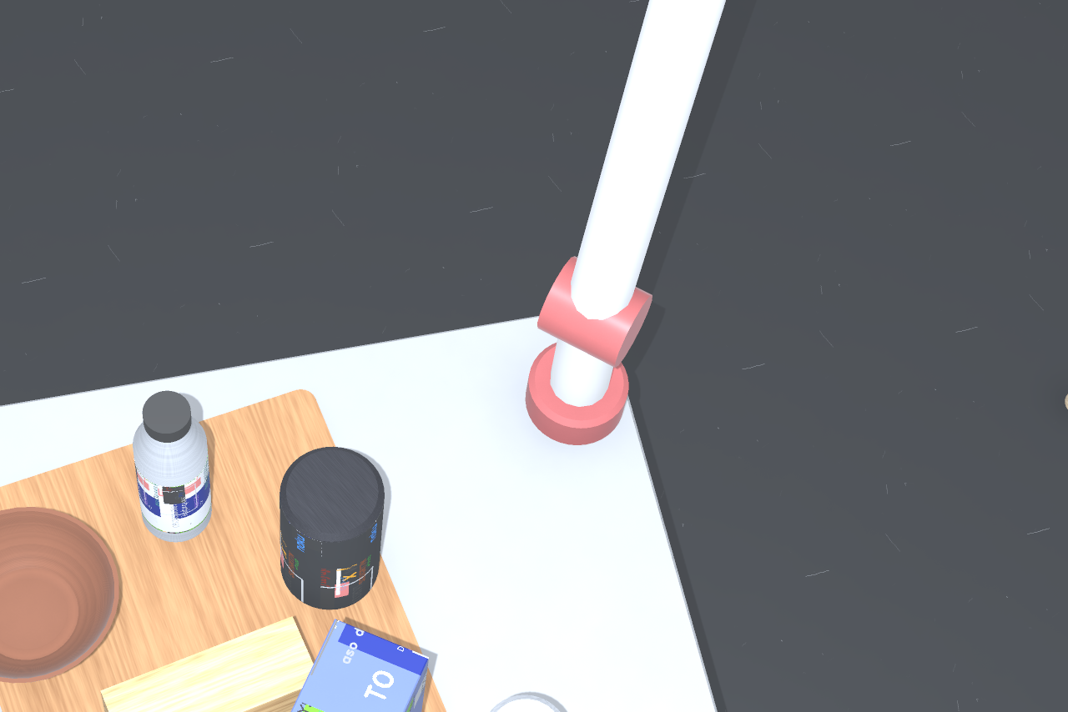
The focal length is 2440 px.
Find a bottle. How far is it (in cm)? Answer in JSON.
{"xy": [172, 468], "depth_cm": 154.7}
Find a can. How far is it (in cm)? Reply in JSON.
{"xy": [330, 527], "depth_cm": 152.5}
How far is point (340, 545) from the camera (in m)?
1.532
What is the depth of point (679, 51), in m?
1.367
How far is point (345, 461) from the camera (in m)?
1.547
